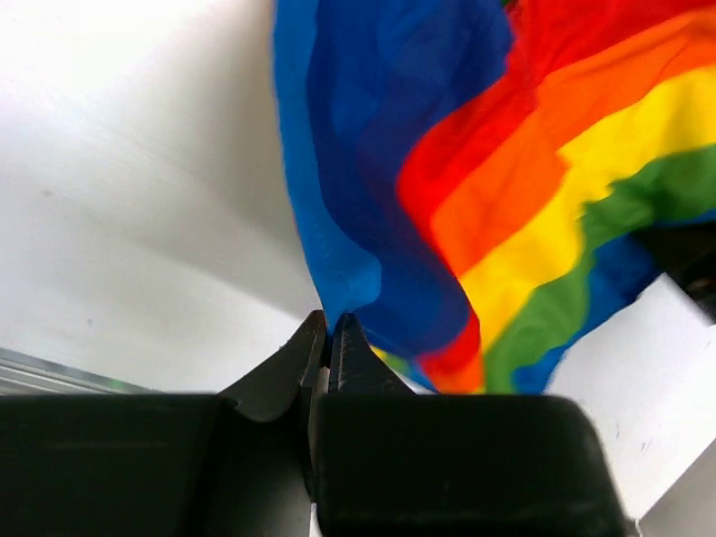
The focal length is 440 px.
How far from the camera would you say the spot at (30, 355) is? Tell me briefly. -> In this image, the depth of the spot at (30, 355) is roughly 345 millimetres.
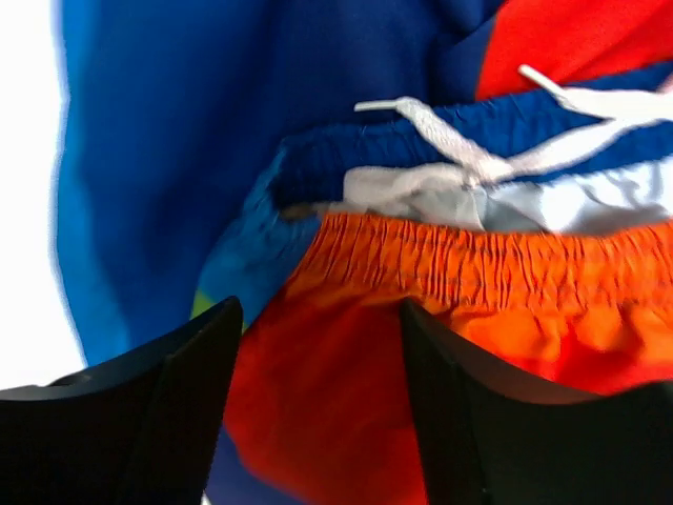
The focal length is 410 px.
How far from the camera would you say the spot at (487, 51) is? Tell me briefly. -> In this image, the depth of the spot at (487, 51) is roughly 118 millimetres.
